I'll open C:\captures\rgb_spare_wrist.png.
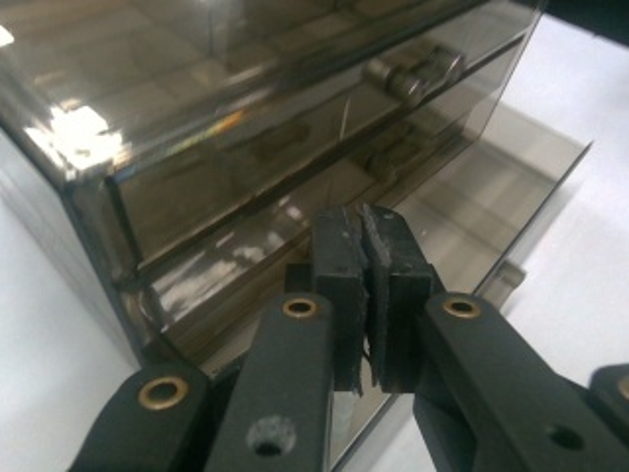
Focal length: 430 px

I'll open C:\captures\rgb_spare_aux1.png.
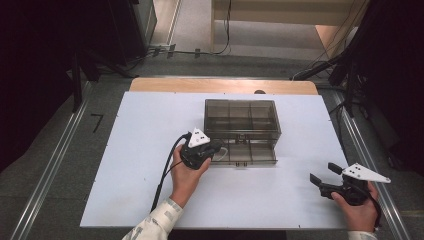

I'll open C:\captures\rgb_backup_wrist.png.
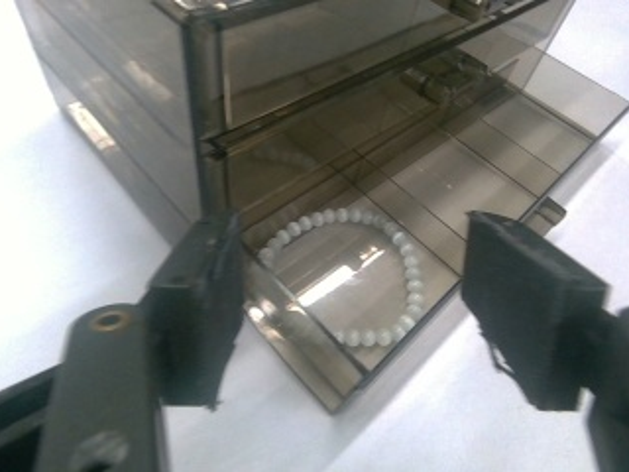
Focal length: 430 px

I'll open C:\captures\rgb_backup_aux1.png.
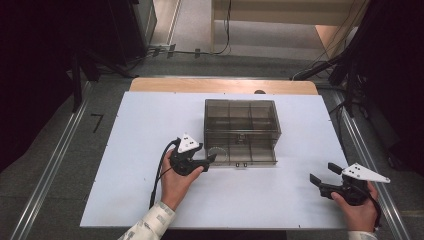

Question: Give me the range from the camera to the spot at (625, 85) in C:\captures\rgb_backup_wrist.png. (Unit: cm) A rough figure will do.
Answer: Roughly 30 centimeters.

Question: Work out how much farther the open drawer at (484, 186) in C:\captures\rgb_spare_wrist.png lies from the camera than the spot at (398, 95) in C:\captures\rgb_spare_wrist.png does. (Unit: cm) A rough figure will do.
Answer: Close to 10 centimeters.

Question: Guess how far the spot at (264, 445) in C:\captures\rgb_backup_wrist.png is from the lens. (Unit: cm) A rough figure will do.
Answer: 13 centimeters from the camera.

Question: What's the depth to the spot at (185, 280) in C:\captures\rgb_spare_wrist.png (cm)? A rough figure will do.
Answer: I'd say 12 centimeters.

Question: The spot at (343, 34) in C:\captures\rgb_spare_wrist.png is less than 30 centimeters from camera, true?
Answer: yes

